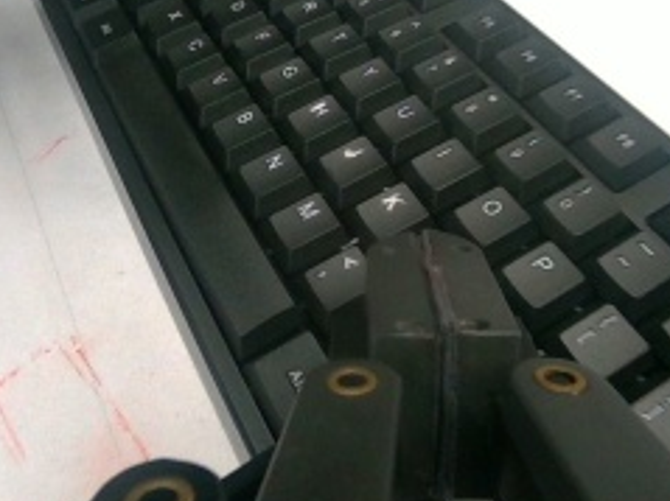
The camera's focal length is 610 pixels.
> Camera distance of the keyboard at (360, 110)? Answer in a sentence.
Its depth is about 16.8 centimetres.
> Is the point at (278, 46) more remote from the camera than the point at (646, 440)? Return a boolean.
true
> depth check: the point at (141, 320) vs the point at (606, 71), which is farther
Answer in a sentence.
The point at (606, 71) is the farther one.
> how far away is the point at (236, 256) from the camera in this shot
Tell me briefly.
14.8 centimetres from the camera.
